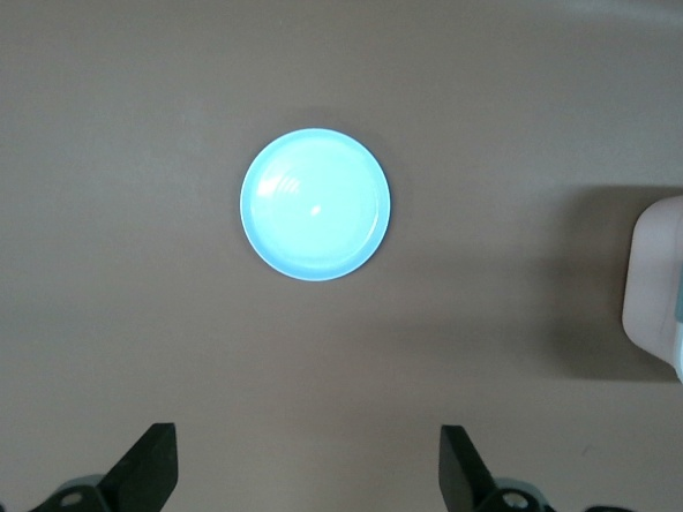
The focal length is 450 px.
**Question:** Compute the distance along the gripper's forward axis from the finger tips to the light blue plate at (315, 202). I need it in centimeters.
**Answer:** 41.2 cm more.

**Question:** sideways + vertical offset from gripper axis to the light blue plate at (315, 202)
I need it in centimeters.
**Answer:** The gripper should go 1.6 cm to the left and 12.6 cm up.

